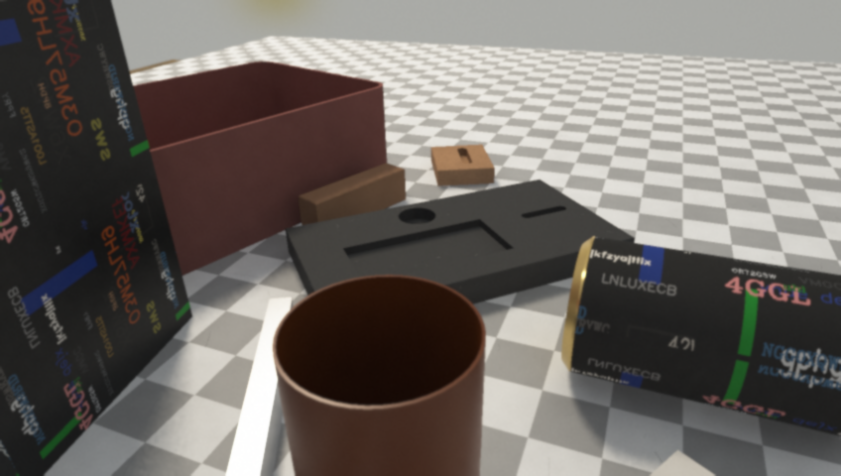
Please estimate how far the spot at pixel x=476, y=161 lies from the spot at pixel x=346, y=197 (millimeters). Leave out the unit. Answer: 139
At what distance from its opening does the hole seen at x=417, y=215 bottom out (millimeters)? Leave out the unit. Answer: 9
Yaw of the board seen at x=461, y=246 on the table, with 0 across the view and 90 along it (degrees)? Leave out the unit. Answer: 23
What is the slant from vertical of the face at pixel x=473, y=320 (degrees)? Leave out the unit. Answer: 1
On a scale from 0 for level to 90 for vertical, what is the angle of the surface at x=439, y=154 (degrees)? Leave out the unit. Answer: 1
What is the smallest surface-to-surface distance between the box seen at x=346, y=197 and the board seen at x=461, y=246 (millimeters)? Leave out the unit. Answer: 10
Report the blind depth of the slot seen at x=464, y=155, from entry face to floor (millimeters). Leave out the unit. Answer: 8
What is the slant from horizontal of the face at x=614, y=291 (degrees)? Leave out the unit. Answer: 42
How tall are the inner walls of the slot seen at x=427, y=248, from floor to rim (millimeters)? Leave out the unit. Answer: 6
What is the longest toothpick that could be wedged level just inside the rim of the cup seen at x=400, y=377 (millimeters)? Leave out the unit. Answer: 64
